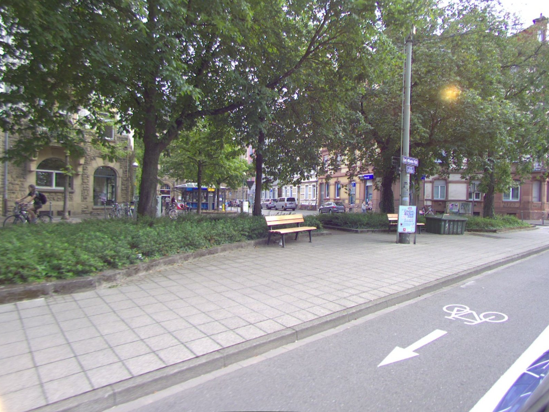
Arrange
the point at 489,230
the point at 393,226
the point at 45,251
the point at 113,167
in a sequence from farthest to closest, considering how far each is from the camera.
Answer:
the point at 113,167 > the point at 489,230 > the point at 393,226 > the point at 45,251

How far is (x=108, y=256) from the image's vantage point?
5.35 m

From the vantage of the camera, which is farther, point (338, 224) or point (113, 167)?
point (113, 167)

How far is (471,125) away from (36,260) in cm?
1604

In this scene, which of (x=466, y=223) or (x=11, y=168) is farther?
(x=11, y=168)

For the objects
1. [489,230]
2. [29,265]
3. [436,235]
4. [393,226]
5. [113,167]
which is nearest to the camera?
[29,265]

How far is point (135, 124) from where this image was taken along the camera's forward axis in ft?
38.1

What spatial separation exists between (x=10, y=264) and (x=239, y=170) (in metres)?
22.8

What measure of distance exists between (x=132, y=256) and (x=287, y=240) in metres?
5.79

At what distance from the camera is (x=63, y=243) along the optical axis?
5.51 meters

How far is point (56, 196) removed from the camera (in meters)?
21.7

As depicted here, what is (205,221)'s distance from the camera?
28.3 feet

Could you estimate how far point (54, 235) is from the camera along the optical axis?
5960mm

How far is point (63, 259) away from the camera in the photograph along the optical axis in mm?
4723

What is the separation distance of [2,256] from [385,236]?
1143 cm

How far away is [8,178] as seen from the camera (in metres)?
19.6

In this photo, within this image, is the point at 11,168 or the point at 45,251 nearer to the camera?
the point at 45,251

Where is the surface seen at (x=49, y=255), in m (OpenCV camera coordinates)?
(-3.33, 0.70, 4.93)

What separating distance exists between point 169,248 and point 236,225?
3.01 metres

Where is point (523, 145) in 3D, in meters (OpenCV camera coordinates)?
(14.75, -3.47, 20.82)

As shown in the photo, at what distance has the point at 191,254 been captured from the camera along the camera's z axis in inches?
283

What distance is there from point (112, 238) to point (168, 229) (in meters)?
1.36

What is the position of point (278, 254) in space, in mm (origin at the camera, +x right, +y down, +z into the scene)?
(75, 1122, 8197)
